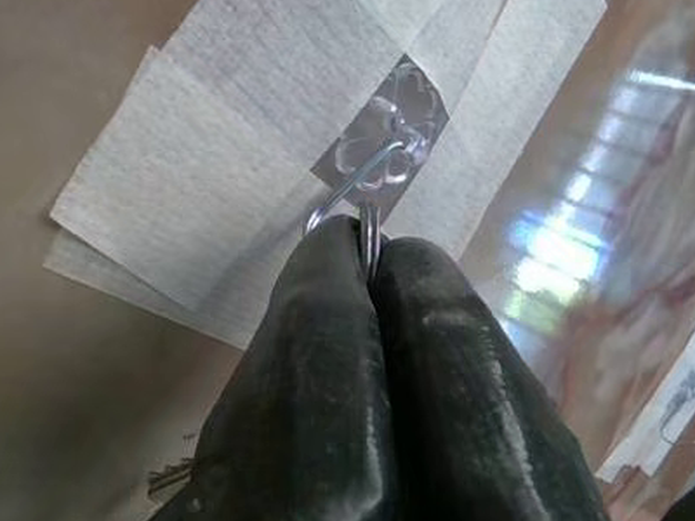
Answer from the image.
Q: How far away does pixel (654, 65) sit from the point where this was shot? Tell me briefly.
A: Estimated at 18.2 cm.
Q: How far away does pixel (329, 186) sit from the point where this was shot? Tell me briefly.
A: Roughly 11.9 cm.
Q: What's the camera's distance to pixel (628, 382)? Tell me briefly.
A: Roughly 30.8 cm from the viewpoint.
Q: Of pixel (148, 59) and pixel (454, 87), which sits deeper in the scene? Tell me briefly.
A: Farther: pixel (454, 87)
